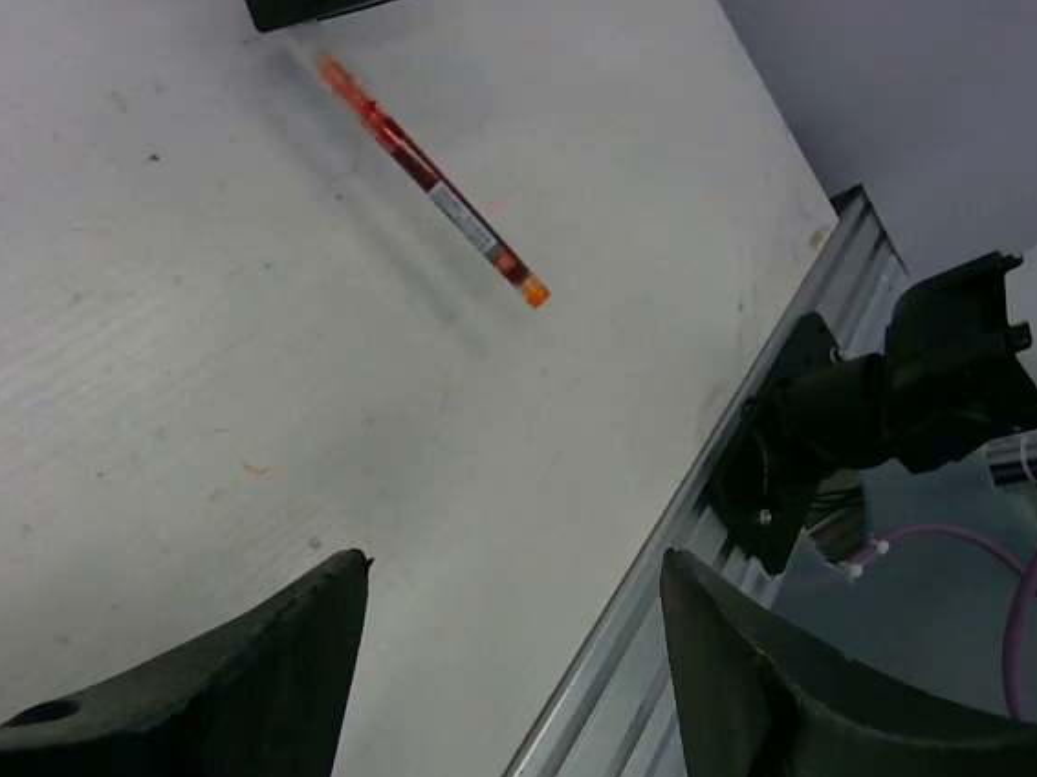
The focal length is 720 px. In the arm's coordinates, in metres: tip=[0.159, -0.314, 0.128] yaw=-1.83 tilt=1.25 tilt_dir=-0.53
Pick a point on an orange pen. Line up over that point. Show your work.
Orange pen: pixel (321, 61)
Spot straight below the gripper: (304, 603)
Error right in the picture ≈ -0.019 m (measured parallel to the ground, though from here the point appears right of the landing spot)
Error up in the picture ≈ 0.216 m
Picture right, in the arm's axes = (cos(yaw), sin(yaw)) = (cos(-1.83), sin(-1.83)) = (-0.256, -0.967)
Picture up, in the arm's axes = (-sin(yaw), cos(yaw)) = (0.967, -0.256)
Move = error right × picture right + error up × picture up = -0.019 × (-0.256, -0.967) + 0.216 × (0.967, -0.256) = (0.214, -0.037) m
New position = tip + move = (0.159, -0.314) + (0.214, -0.037) = (0.373, -0.351) m
Distance to move = √(0.214² + (-0.037)²) = 0.217 m
Lined up before moving (within 0.02 m)? 0.217 ≥ 0.02, so no
